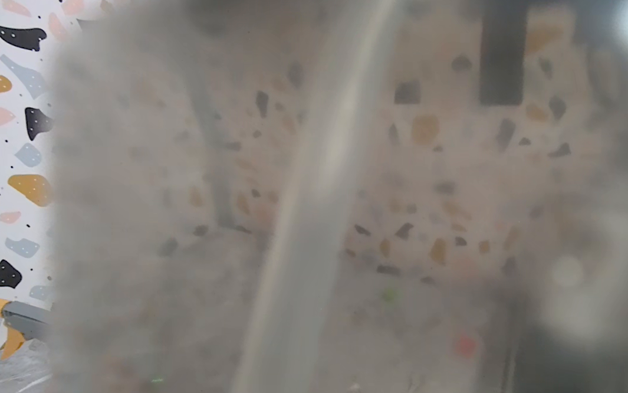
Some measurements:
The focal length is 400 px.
So how much further back is point (x=7, y=215) than point (x=28, y=321), then, in cm? Answer: 21.0 cm.
So how much further back is point (x=43, y=214) than point (x=49, y=138), then, in cm? Answer: 18.7 cm.
So how much further back is point (x=46, y=33) than point (x=77, y=79), then, in cm? Answer: 18.6 cm.
